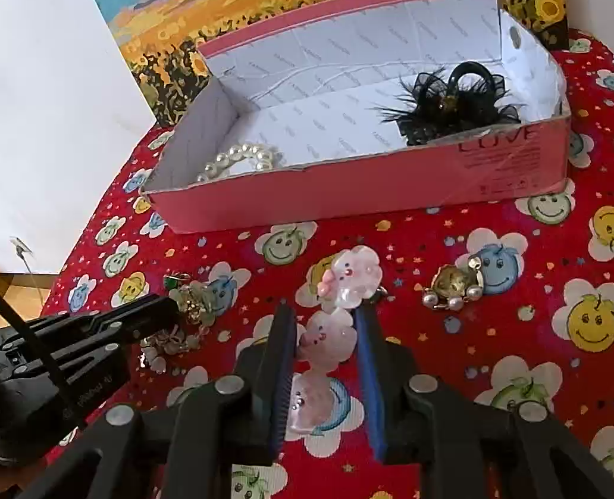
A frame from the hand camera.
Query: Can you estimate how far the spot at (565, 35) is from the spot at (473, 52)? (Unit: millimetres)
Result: Estimated: 110 mm.
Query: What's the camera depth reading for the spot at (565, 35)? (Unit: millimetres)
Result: It's roughly 236 mm from the lens.
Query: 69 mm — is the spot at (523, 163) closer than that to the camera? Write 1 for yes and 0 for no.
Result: 0
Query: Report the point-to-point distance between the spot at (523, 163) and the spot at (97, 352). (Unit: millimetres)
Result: Just about 227 mm.
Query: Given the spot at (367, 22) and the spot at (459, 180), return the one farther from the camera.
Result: My answer is the spot at (367, 22).
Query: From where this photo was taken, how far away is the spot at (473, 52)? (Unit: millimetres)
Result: It's roughly 255 mm from the lens.
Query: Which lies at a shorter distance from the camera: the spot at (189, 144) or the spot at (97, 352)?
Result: The spot at (97, 352) is closer.
